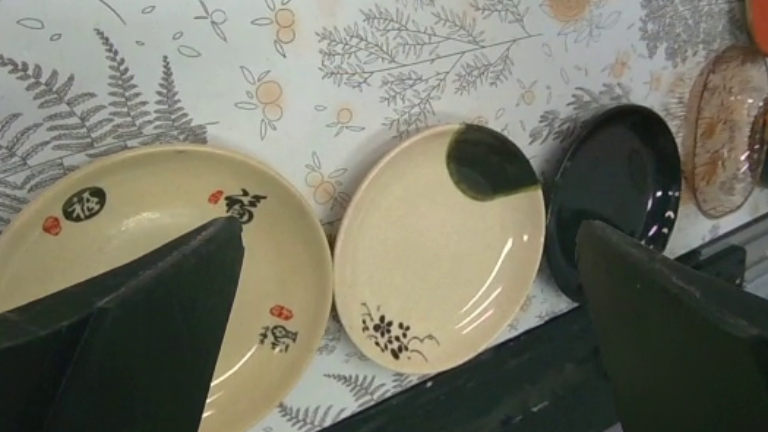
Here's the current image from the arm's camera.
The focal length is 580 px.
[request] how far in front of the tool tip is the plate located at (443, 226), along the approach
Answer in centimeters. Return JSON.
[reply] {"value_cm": 11.3}
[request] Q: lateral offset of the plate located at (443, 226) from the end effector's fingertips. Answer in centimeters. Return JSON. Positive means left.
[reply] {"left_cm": -1.9}
